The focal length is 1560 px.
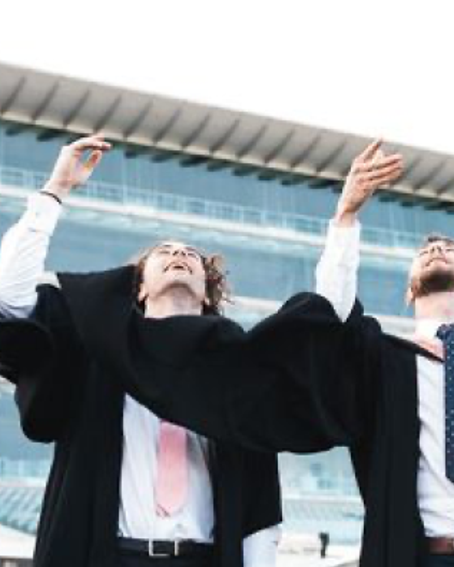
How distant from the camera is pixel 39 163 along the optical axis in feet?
129

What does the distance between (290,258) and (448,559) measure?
124 feet

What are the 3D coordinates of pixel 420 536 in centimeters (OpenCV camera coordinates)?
(47, 61, 380)

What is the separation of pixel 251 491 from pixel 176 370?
42 cm

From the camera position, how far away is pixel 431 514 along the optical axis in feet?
12.6

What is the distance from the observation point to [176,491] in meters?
3.89

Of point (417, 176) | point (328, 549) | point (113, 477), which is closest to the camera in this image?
point (113, 477)

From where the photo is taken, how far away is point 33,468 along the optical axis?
35101 mm

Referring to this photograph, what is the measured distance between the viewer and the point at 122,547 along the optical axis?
380 cm

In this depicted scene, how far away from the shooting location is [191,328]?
153 inches

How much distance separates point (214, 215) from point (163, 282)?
37.6m

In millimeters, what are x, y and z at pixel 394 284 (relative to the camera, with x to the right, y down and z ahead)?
(4610, 20, 42851)

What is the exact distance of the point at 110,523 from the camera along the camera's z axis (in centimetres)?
377

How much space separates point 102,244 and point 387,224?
9.51m

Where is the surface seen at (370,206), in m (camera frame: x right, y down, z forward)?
(3.97, -2.12, 43.10)

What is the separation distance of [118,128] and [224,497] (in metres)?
37.3

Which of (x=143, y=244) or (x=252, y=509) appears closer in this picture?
(x=252, y=509)

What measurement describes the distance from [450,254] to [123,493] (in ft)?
3.57

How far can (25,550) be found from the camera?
26.2 m

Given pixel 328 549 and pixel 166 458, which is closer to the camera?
pixel 166 458

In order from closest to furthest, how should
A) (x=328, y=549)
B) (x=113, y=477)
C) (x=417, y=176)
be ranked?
(x=113, y=477) → (x=328, y=549) → (x=417, y=176)

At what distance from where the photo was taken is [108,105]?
40.2m

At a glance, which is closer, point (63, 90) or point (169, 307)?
point (169, 307)
